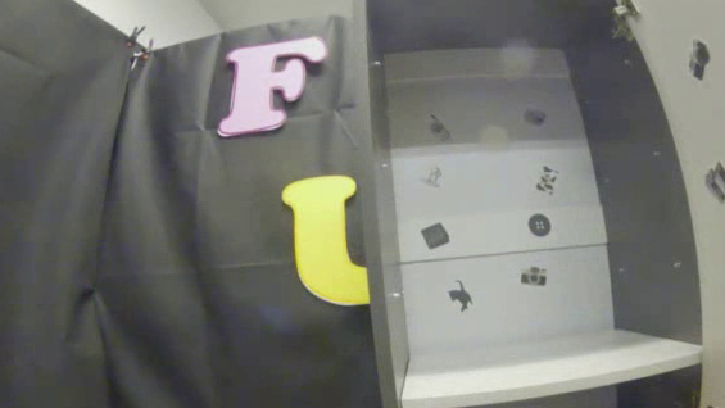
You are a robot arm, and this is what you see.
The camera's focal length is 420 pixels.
Between the dark grey cabinet at (502, 176) and the spot at pixel (720, 119), the one that lies farther from the camera is the dark grey cabinet at (502, 176).
The offset in depth of the spot at pixel (144, 78) relative to the spot at pixel (326, 211) is 25.3 cm.
When the spot at pixel (368, 67) and the spot at pixel (132, 178) are compared by camera distance, the farther is the spot at pixel (132, 178).
Along the camera's viewing axis, the spot at pixel (710, 275) is 33.4 cm out.
The spot at pixel (651, 365) has a depth from the camera of 33.8 cm.
